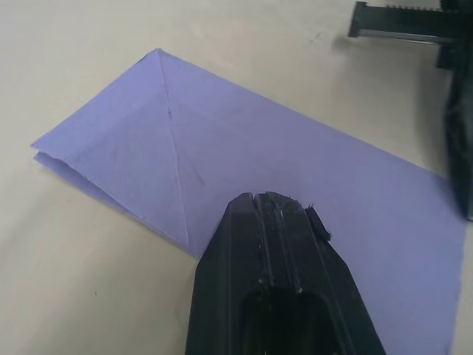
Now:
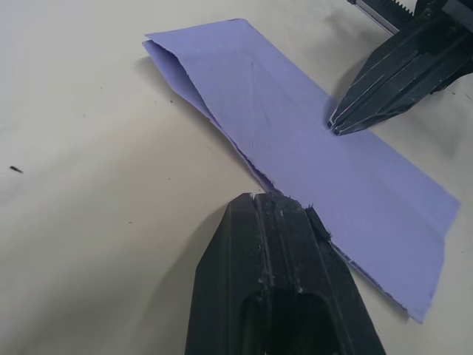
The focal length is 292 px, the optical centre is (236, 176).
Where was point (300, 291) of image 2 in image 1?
on the gripper
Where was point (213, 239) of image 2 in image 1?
on the gripper
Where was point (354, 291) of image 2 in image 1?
on the gripper
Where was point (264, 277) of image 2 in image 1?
on the gripper
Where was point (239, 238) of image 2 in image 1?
on the gripper
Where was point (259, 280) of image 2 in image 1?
on the gripper
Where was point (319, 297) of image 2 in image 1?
on the gripper
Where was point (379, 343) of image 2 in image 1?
on the gripper
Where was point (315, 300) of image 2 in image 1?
on the gripper
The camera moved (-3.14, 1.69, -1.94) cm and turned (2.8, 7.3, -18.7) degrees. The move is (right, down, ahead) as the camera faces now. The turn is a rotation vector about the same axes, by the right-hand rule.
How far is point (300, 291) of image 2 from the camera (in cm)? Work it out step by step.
In image 1: it moves with the camera, so can't triangulate
Depth ≈ 5.6 cm
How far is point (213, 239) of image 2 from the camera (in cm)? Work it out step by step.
In image 1: it moves with the camera, so can't triangulate
Depth ≈ 7.4 cm
